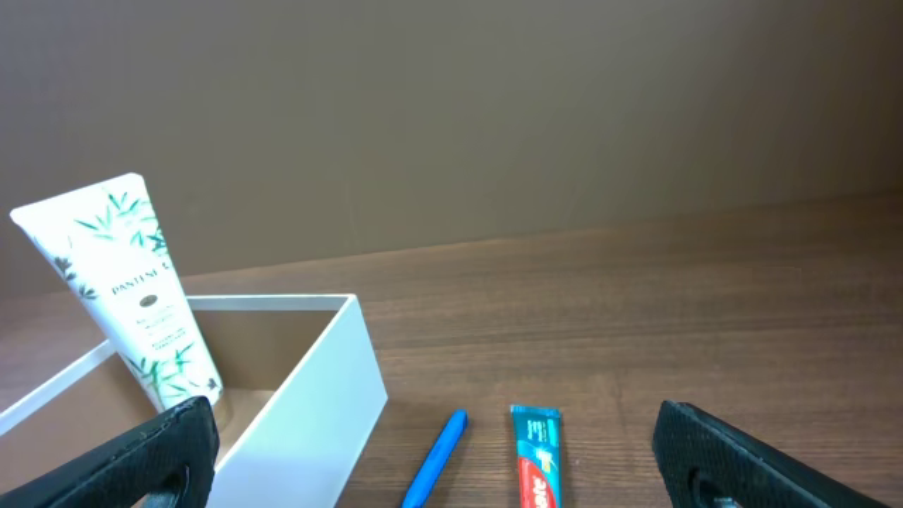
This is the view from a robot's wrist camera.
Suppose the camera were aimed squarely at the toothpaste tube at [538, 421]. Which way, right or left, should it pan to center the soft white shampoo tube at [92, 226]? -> left
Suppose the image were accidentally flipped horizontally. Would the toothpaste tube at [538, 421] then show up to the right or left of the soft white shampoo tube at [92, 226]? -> left
